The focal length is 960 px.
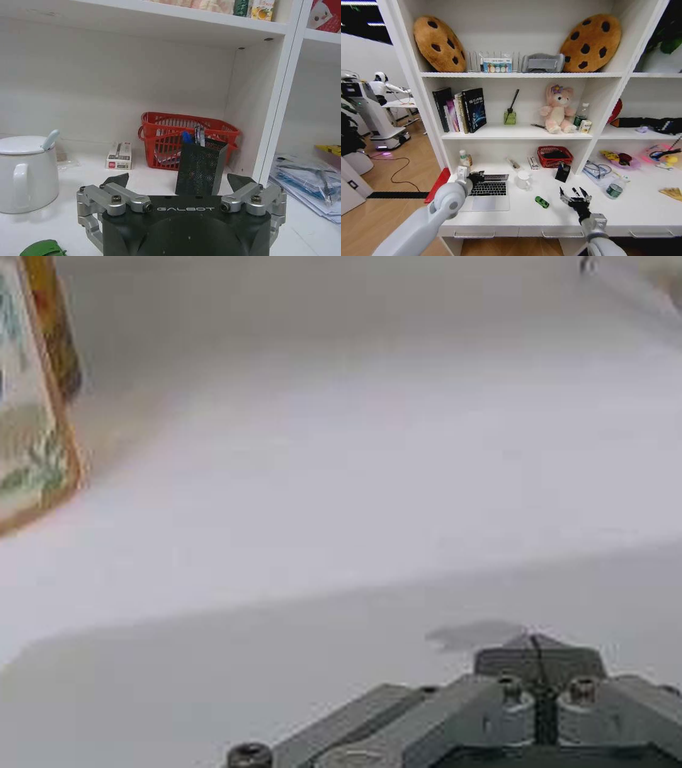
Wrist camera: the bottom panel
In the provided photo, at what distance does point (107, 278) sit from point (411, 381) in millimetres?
201

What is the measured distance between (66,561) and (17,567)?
0.019 m

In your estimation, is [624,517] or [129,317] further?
[129,317]

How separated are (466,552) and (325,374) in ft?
0.479

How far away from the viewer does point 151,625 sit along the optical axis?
0.383 m

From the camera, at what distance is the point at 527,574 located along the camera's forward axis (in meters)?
0.394

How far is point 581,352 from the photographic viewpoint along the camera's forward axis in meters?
0.510

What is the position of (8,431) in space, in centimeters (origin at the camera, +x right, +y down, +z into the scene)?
(-12.9, -3.2, 39.7)

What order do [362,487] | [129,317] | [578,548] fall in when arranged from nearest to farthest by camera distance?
[578,548]
[362,487]
[129,317]

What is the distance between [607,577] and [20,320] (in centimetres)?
25.3

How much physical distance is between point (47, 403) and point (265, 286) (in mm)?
200

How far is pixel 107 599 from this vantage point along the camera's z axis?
15.57 inches

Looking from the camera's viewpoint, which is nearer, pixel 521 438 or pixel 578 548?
pixel 578 548

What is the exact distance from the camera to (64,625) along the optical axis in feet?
1.271

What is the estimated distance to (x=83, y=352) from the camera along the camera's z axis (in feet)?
1.714

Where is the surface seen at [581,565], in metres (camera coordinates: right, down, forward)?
(0.103, 0.023, 0.398)

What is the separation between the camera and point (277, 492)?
17.27 inches

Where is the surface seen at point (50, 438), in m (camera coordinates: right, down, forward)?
(-0.118, -0.031, 0.414)

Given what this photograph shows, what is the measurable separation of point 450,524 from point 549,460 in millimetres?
66

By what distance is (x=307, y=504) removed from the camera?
0.431m

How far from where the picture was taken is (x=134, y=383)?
1.646 ft

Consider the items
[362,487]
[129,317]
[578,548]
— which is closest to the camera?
[578,548]
